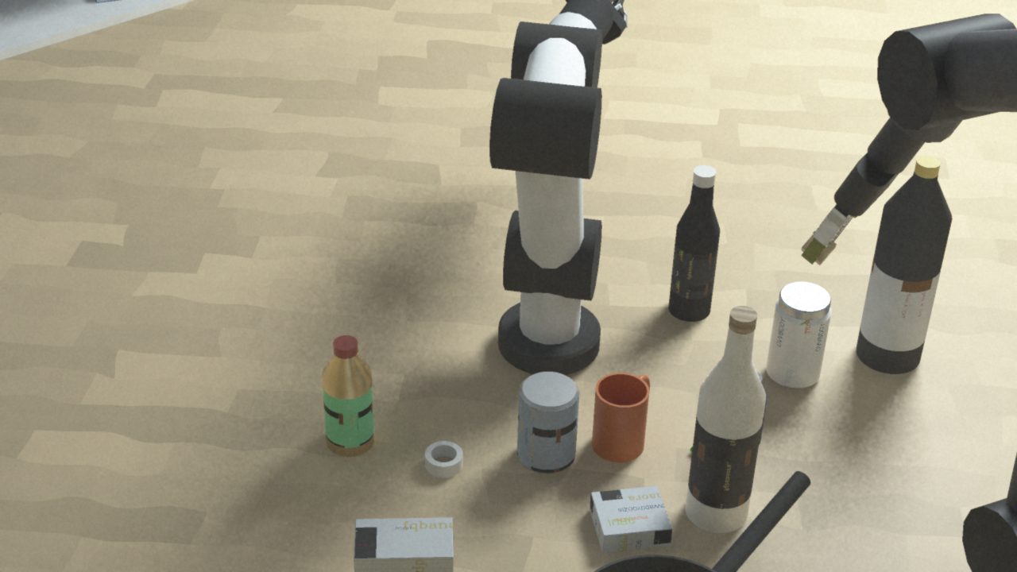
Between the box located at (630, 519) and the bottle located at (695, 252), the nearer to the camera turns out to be the box.
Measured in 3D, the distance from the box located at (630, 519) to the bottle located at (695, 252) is 0.45m.
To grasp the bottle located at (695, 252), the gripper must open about 0.06m.
